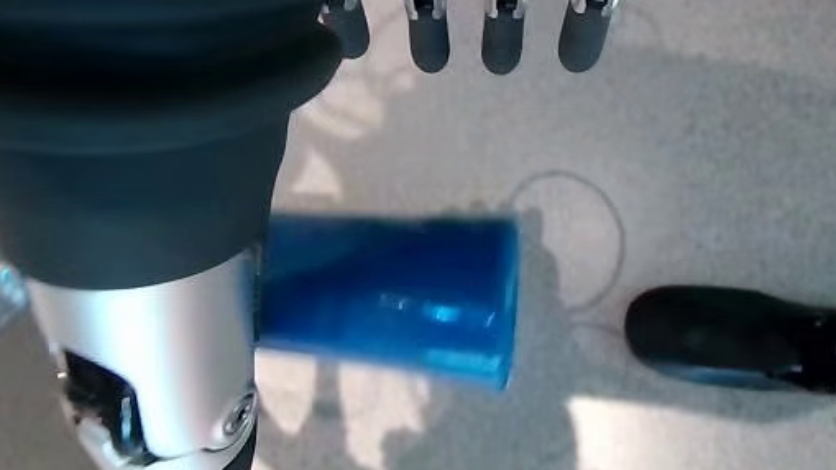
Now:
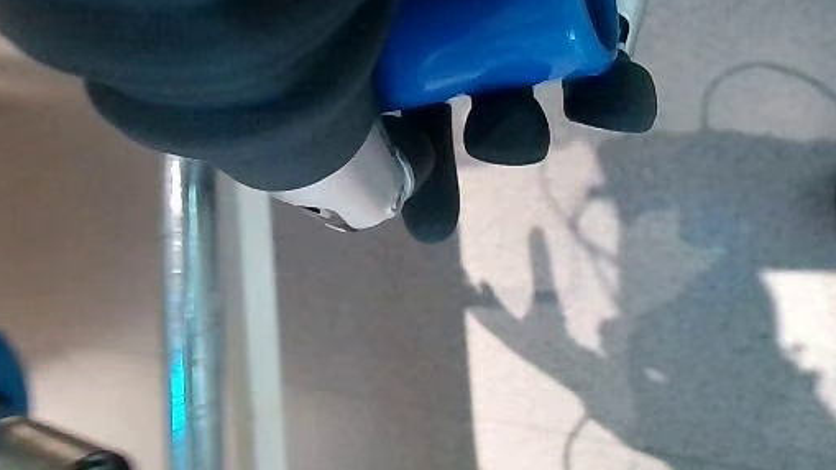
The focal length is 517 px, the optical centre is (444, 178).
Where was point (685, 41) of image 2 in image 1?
[514, 147]
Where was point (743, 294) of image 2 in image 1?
[535, 410]
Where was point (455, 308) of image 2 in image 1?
hidden
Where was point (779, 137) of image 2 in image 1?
[583, 253]
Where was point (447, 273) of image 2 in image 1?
hidden
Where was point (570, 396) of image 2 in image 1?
out of view
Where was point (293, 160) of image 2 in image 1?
on the gripper
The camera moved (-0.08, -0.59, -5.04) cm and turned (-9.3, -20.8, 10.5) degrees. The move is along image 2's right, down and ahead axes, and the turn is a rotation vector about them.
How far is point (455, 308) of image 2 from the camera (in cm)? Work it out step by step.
In image 1: hidden, so can't triangulate
Depth by eye ≈ 56.4 cm
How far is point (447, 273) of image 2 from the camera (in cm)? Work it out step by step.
In image 1: hidden, so can't triangulate
Depth by eye ≈ 56.8 cm
